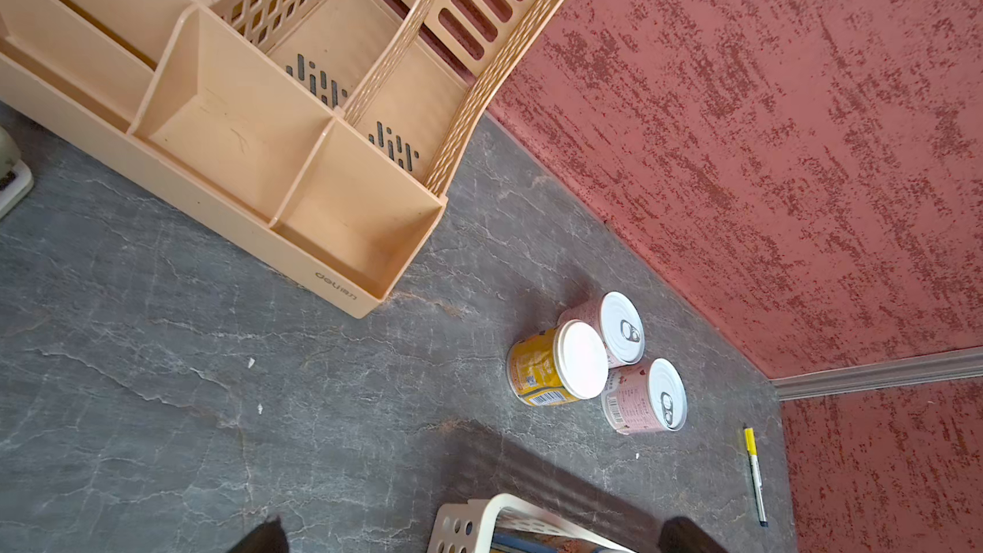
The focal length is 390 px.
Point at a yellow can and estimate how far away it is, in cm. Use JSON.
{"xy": [556, 362], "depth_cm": 33.5}
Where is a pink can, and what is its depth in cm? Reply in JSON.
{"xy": [644, 401], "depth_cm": 42.0}
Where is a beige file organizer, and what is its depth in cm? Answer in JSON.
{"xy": [290, 117], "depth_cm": 24.1}
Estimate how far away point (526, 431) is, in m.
0.383
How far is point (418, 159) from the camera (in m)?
0.387
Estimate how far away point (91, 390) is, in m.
0.211
